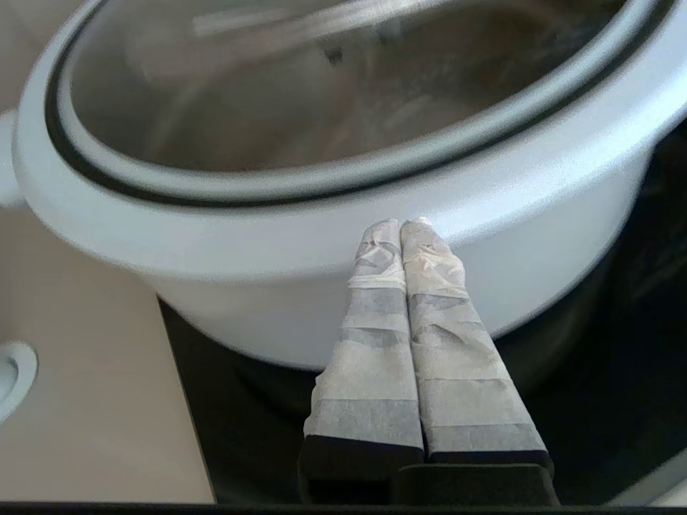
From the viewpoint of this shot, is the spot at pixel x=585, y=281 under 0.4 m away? Yes
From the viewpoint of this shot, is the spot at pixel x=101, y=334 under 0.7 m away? Yes
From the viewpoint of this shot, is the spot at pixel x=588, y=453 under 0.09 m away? No
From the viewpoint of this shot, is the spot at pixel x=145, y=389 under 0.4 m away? Yes
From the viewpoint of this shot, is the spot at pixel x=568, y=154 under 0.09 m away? No
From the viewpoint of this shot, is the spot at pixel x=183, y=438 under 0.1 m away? No
